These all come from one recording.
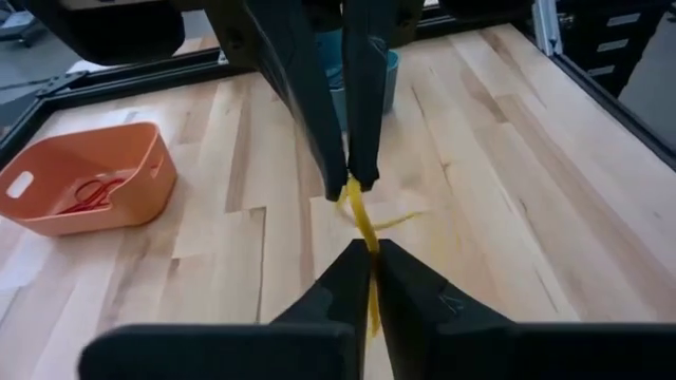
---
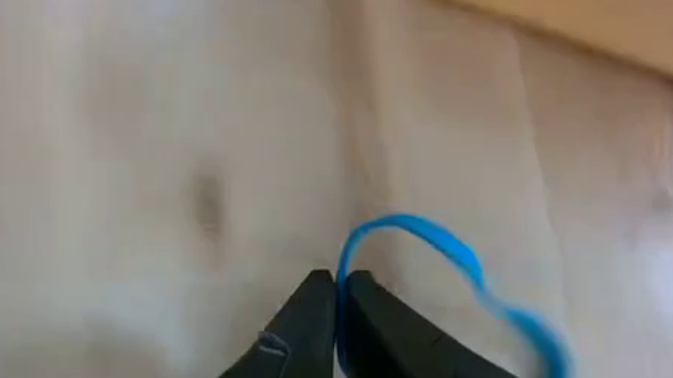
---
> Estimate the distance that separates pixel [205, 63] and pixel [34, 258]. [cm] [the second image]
About 6.7cm.
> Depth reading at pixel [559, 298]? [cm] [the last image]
About 13.6cm.
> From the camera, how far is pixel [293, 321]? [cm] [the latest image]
About 7.8cm.
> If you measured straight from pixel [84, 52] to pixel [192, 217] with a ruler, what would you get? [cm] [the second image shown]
About 5.4cm.
